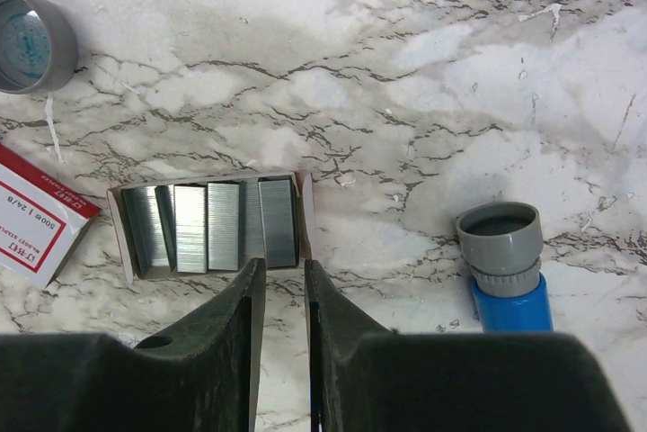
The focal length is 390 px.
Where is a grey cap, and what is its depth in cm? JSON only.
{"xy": [500, 225], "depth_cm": 15.2}
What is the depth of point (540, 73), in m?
0.148
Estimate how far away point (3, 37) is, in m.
0.135
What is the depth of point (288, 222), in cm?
15.7
